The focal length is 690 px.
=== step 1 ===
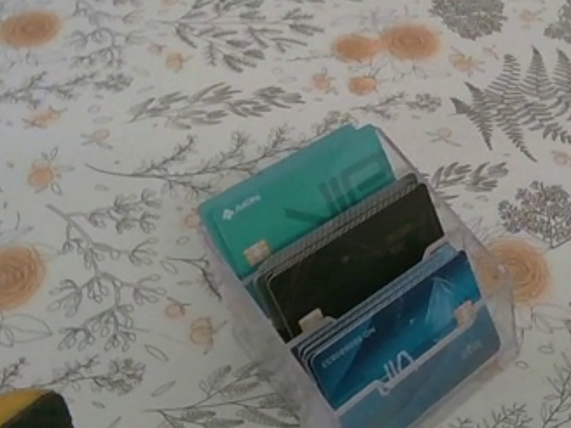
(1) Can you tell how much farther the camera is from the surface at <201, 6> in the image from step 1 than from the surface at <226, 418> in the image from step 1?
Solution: 0.183 m, approximately.
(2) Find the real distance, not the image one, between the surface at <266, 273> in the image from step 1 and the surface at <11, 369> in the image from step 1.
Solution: It comes to 0.136 m.
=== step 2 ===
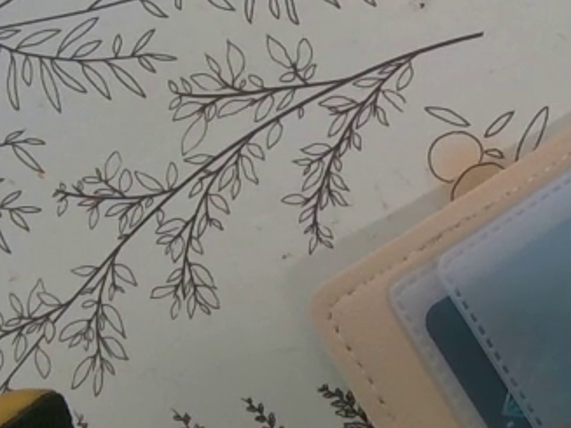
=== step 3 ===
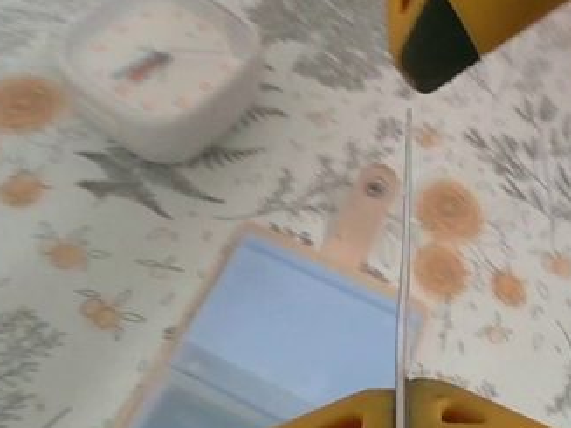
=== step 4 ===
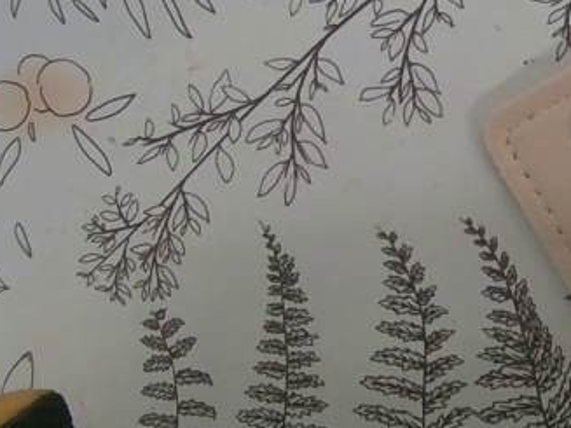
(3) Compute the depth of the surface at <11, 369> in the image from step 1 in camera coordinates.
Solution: The depth is 0.344 m.
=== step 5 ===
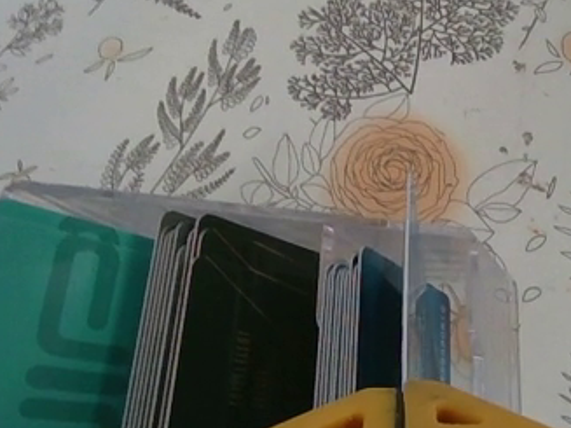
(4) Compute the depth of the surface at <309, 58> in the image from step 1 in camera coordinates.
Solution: Looks like 0.467 m.
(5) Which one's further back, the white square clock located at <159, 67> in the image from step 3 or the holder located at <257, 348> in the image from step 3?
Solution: The white square clock is further away.
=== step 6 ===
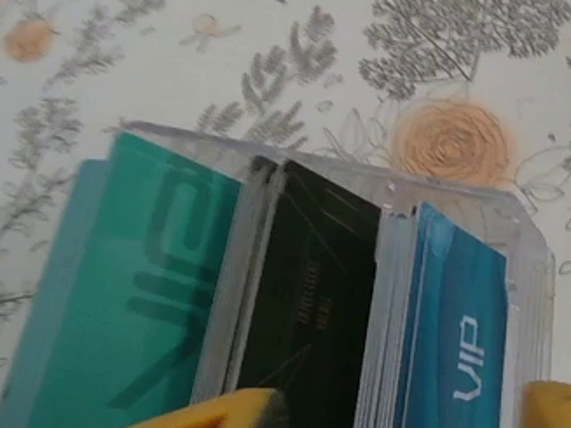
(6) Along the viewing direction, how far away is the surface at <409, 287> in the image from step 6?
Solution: I'd say 0.164 m.
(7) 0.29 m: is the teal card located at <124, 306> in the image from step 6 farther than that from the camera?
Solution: No.
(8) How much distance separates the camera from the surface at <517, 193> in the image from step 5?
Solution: 0.204 m or so.
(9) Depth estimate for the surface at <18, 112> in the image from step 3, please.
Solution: Somewhere near 0.381 m.
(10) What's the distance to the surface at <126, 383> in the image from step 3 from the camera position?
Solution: Estimated at 0.310 m.
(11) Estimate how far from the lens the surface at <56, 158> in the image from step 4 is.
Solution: Approximately 0.116 m.
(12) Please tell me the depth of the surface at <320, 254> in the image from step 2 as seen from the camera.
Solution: It's 0.113 m away.
